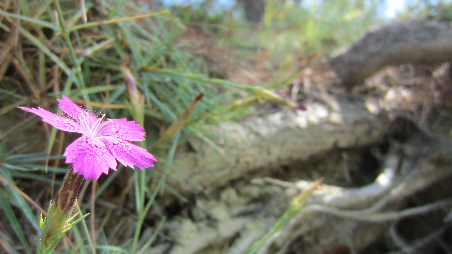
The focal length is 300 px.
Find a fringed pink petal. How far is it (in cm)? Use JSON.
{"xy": [55, 120], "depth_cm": 5.4}
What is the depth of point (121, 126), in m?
0.07
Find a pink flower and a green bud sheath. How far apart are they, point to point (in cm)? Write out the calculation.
Pink flower: pixel (97, 139), depth ≈ 5.8 cm
Green bud sheath: pixel (62, 205), depth ≈ 5.8 cm
Difference across the image ≈ 1.4 cm
Depth difference = 5.8 − 5.8 = 0.0 cm
Total distance = √(difference across the image² + depth difference²) = √(1.4² + 0.0²) = 1.4 cm
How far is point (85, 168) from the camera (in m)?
0.05
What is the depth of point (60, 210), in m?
0.06
